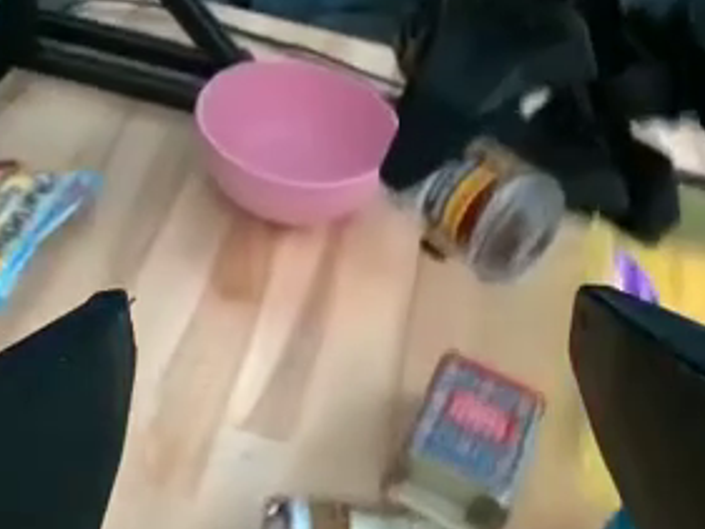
Query: How far is the point at [467, 407] from where the picture was taken (cm)? Just the number.
Result: 47
Query: How distant is the point at [467, 407] from the point at [648, 409] (cm)? Just the number.
Result: 38
Query: From this vantage point, how far off is the point at [81, 462] (cm)? Just the number.
Result: 9
